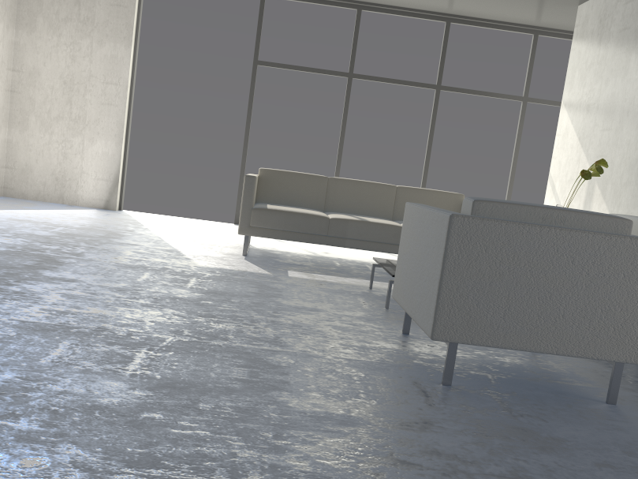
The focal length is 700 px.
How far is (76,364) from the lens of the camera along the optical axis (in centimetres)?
211

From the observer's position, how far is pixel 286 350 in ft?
8.56

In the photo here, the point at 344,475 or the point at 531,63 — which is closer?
the point at 344,475

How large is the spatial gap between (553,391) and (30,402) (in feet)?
5.83

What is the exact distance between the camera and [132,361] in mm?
2217

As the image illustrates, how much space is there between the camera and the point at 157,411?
1.81m

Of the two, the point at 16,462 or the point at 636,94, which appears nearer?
the point at 16,462

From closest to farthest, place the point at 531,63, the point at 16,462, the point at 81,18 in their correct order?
the point at 16,462 < the point at 81,18 < the point at 531,63

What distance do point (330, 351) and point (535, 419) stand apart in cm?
81

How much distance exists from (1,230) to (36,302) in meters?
2.21

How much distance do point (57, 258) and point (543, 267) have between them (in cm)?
274

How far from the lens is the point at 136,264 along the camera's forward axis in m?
4.10

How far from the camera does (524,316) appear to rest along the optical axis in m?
2.41

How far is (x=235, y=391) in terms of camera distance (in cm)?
206

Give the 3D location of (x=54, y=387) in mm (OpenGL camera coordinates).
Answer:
(-726, -405, -1886)

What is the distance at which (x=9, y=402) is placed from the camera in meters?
1.73

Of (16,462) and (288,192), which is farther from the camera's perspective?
(288,192)

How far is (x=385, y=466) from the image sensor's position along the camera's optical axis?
5.46 ft

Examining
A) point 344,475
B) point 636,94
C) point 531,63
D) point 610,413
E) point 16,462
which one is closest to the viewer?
point 16,462

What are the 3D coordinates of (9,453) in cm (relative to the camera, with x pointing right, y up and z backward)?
(-66, -45, -145)

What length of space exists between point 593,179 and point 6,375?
509 cm

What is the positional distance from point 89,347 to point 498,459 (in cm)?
134

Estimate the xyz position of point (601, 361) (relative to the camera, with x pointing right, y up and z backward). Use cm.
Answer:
(126, -55, -317)
